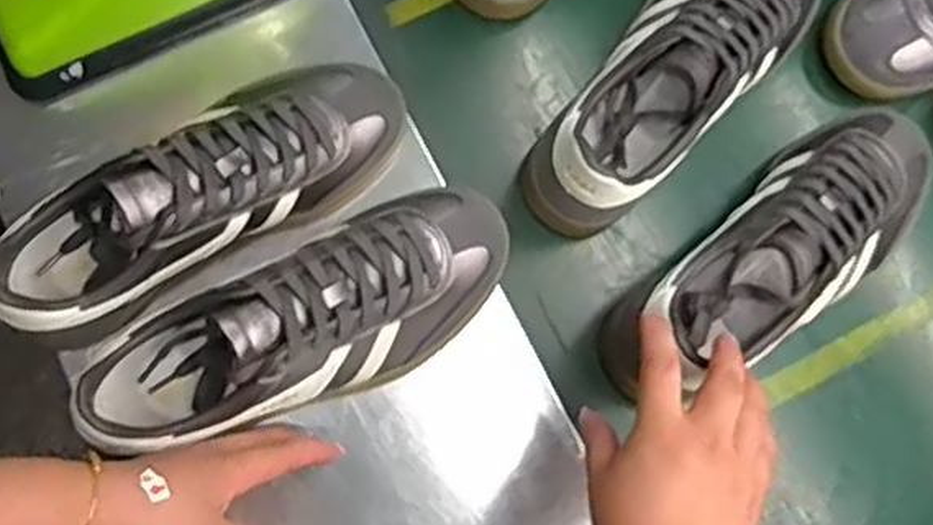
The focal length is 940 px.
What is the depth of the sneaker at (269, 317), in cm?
53.4
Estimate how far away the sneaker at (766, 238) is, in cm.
58.8
